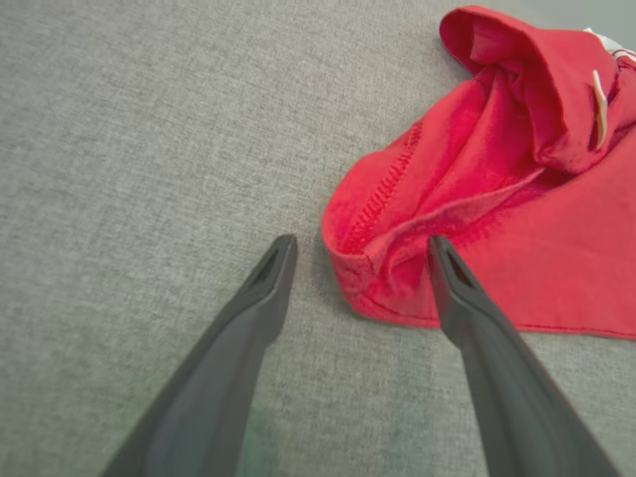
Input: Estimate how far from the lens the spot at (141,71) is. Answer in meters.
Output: 0.115 meters.
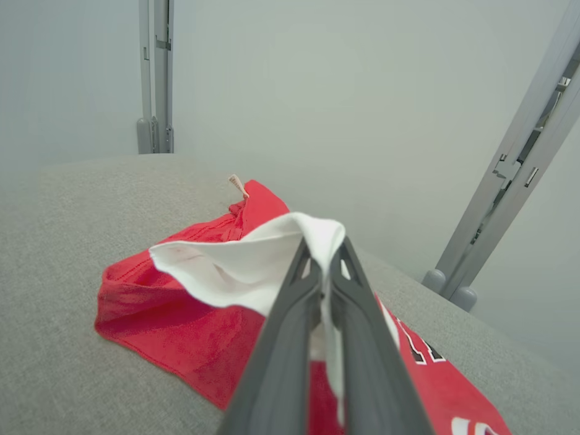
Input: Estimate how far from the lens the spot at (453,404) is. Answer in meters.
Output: 0.193 meters.
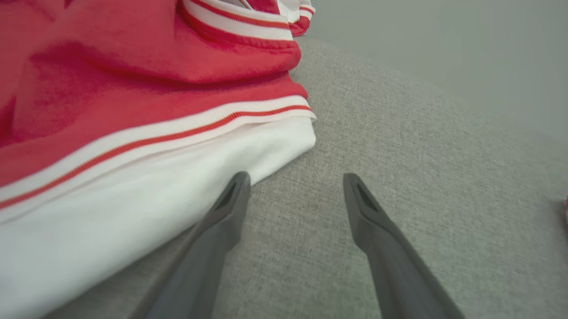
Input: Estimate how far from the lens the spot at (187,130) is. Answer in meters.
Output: 0.100 meters.
